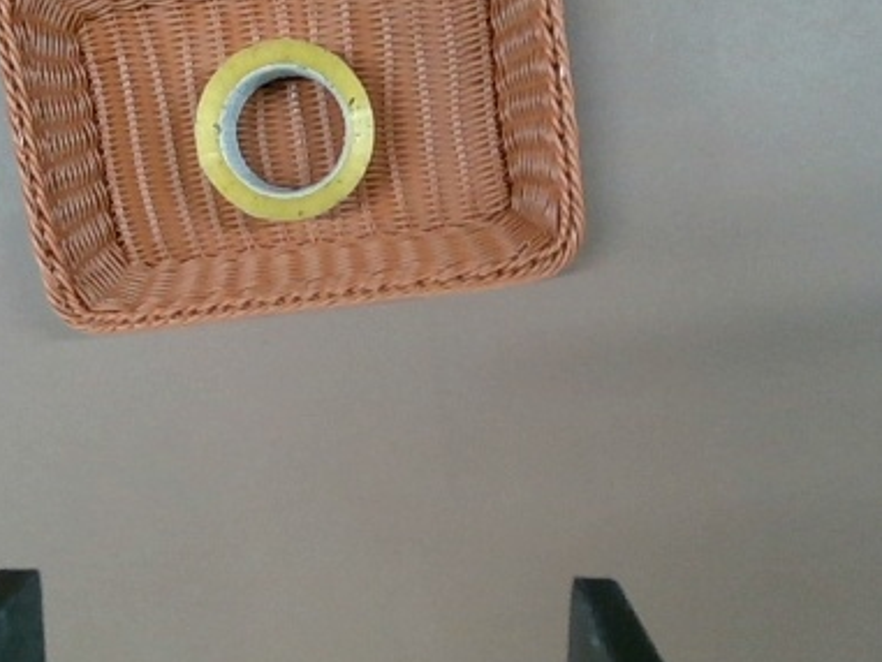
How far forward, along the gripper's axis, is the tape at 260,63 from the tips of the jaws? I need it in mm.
413 millimetres
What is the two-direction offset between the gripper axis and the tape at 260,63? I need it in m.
0.055 metres left, then 0.167 metres up
